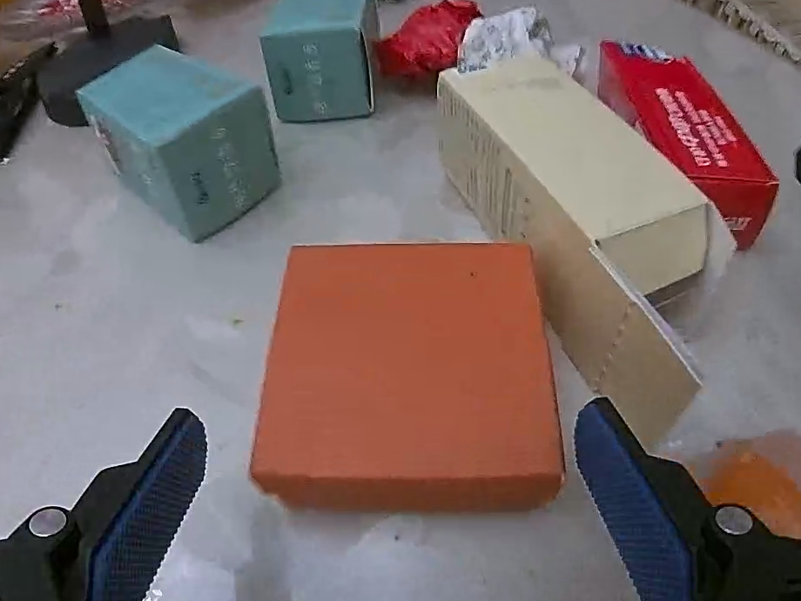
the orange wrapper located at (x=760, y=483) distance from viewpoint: 9.7 cm.
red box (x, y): (x=686, y=139)
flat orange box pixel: (x=409, y=374)
